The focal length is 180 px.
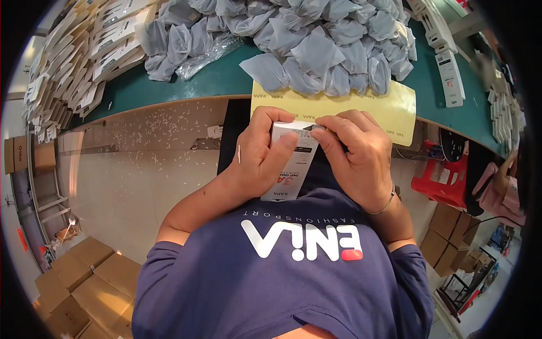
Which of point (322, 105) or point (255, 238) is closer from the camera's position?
point (255, 238)

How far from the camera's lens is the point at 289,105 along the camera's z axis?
25.9 centimetres

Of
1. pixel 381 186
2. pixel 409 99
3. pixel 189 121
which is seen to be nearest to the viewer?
pixel 381 186

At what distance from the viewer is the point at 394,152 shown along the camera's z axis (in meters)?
0.989

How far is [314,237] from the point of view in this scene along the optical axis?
0.607 feet

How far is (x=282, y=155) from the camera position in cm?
18.3

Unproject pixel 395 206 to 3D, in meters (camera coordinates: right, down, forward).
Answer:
(0.189, 0.051, 0.197)

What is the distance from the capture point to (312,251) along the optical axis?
0.174m

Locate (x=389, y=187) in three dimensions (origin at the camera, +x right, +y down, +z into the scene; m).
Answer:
(0.164, 0.022, 0.186)

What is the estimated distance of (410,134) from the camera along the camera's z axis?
0.250m

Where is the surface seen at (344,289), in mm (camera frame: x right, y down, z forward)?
(84, 125, 139)

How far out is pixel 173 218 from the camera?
28.6 centimetres

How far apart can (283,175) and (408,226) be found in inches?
9.95

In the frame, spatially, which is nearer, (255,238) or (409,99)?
(255,238)

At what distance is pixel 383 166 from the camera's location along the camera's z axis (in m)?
0.165

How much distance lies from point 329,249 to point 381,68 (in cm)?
28.4

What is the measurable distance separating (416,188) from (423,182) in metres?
0.079

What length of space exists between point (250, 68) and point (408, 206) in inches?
59.57

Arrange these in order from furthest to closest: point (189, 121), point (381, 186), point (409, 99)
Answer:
point (189, 121) > point (409, 99) > point (381, 186)

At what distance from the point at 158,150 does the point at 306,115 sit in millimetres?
1149

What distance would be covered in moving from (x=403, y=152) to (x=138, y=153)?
6.491 ft

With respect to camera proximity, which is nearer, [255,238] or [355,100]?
[255,238]

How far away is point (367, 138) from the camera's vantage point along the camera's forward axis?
0.155 meters
